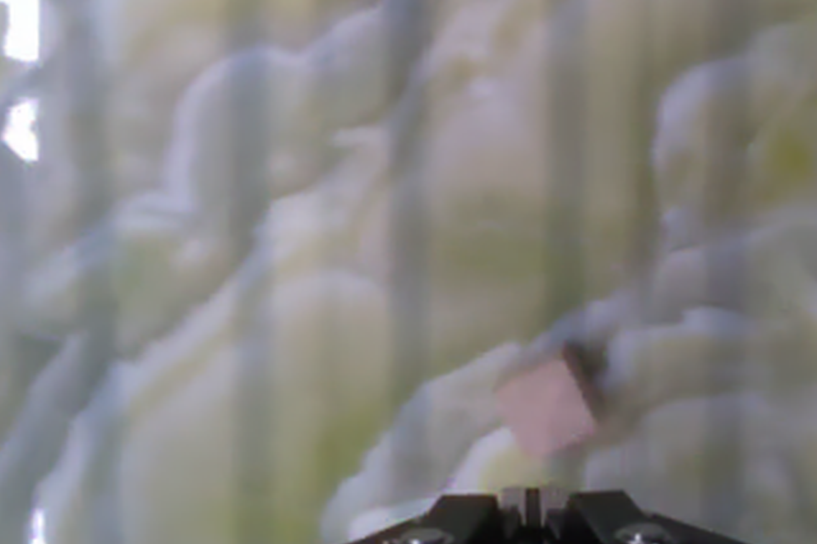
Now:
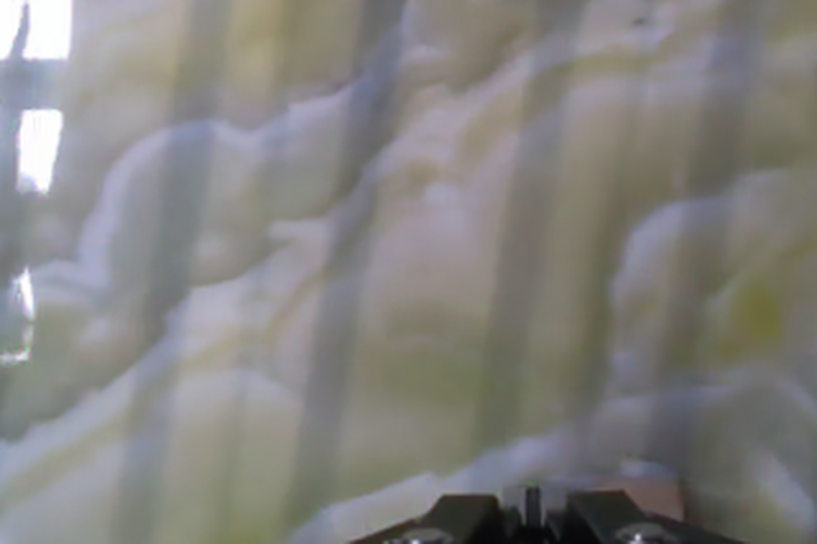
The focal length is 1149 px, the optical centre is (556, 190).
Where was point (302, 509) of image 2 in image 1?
[403, 388]
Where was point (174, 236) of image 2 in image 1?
[245, 157]
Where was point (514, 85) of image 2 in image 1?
out of view
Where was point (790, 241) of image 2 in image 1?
[809, 87]
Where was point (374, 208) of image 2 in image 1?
[423, 108]
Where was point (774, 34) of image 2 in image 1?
out of view
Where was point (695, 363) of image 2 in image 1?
[735, 210]
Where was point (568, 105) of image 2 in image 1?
out of view
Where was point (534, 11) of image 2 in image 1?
out of view
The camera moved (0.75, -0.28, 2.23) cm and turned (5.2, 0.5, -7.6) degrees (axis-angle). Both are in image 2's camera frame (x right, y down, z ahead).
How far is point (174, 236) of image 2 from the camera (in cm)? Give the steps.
Match in image 1: (245, 157)
Lens distortion: small
With the camera's turn undone = (245, 157) rotated by (-5.2, -0.5, 7.6) degrees = (234, 219)
Parallax in x = 234 - 174 = 60 px
Pixels from centre = 234 - 556 = -322 px
Depth = (focal length × move right - pixels from centre × move ahead) / parallax = (1149 × 0.75 - (-322) × 2.23) / 60 = (861.75 - (-718.06)) / 60 = 1579.81 / 60 = 26.3 cm
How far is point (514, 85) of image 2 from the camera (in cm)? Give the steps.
Match in image 1: out of view, so can't triangulate
Depth by eye ≈ 25.9 cm
